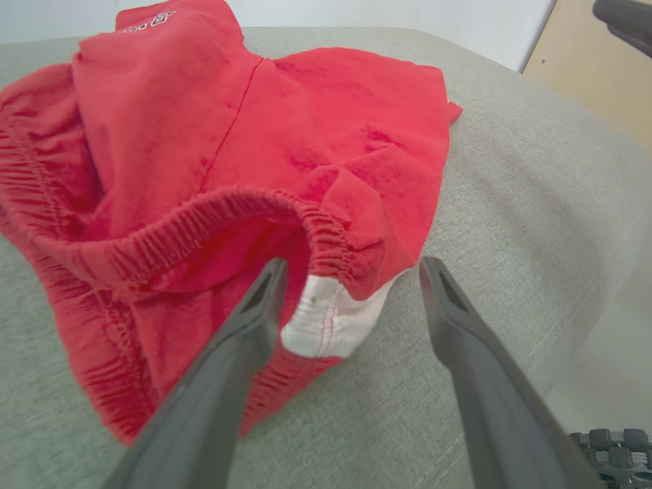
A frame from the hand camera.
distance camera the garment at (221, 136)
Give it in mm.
190 millimeters.
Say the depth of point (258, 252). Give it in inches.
5.5 inches.
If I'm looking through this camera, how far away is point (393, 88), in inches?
10.4 inches.
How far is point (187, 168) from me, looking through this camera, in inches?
6.5 inches.
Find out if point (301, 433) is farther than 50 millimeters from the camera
Yes.
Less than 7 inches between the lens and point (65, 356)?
Yes.
